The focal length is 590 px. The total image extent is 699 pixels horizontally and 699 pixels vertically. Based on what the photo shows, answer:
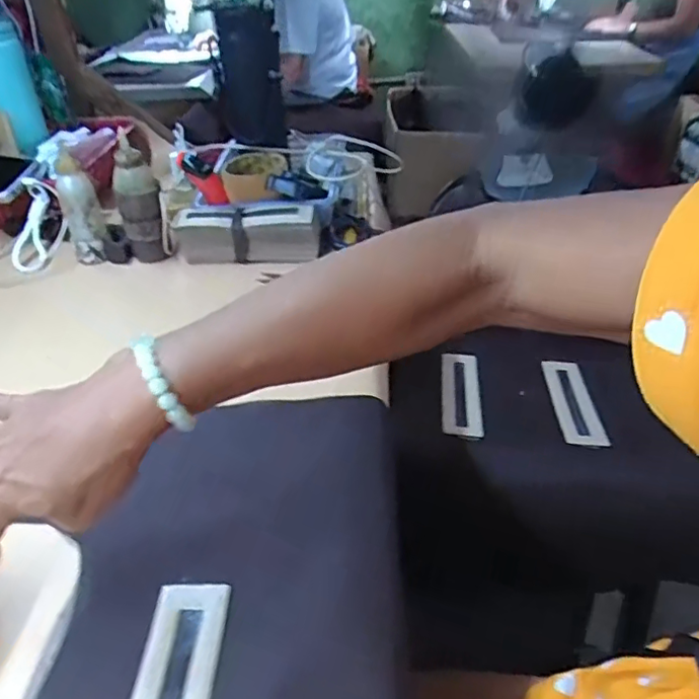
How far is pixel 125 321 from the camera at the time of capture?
2.040ft

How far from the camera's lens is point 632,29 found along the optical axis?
180.0 cm

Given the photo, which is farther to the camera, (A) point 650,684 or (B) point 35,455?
(A) point 650,684

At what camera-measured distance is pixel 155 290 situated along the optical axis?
2.159 feet

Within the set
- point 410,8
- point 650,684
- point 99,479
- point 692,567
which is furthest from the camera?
point 410,8

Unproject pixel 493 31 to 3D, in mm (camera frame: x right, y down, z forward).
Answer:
(468, -1030, 1903)

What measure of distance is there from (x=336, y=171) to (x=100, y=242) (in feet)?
1.026

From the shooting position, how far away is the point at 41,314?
0.632m

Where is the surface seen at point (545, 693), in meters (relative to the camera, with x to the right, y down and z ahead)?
(0.144, 0.253, 0.431)

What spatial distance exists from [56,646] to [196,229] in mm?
452

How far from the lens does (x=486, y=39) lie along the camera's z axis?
6.435 ft

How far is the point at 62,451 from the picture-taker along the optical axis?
0.270 m

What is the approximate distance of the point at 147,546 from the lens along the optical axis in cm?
38.1

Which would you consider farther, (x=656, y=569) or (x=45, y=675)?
(x=656, y=569)

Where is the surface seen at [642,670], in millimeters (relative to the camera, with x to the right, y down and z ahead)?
(193, 211, 386)

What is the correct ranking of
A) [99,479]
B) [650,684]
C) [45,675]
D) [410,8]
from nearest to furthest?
[99,479] → [45,675] → [650,684] → [410,8]

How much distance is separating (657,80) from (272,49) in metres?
1.502

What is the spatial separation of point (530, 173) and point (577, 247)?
0.716m

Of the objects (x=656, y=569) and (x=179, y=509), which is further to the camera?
(x=656, y=569)

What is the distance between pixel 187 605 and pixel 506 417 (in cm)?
38.9

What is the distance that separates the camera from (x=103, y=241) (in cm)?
69.6

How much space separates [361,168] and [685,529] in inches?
22.78

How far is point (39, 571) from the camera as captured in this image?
0.382 meters
